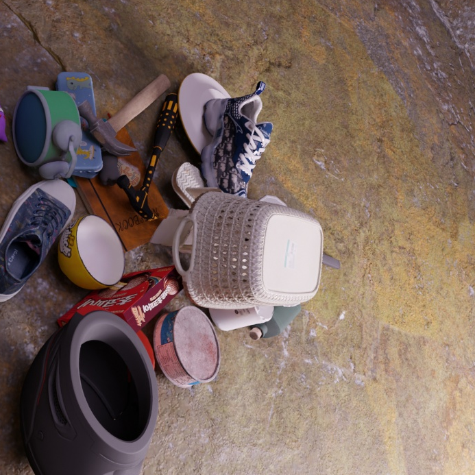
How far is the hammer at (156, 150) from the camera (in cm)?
118.7
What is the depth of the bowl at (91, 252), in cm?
98.8
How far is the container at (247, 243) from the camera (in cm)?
98.9
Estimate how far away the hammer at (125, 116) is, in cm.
117.8
